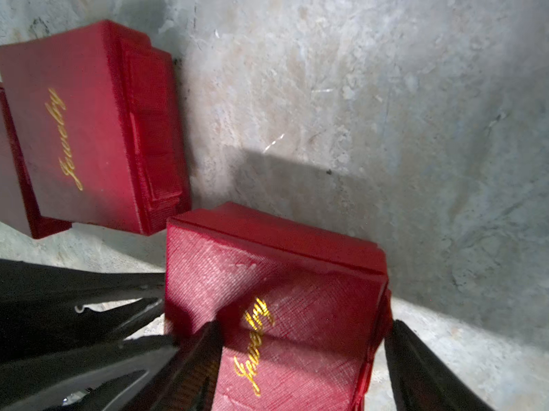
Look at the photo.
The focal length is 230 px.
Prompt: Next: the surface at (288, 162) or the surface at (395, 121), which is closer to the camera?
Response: the surface at (395, 121)

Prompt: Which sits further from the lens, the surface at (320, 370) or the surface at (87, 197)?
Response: My answer is the surface at (87, 197).

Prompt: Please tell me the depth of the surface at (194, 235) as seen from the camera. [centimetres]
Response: I'd say 9.6 cm.

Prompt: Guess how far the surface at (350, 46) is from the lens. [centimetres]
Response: The camera is 8.9 cm from the surface at (350, 46).

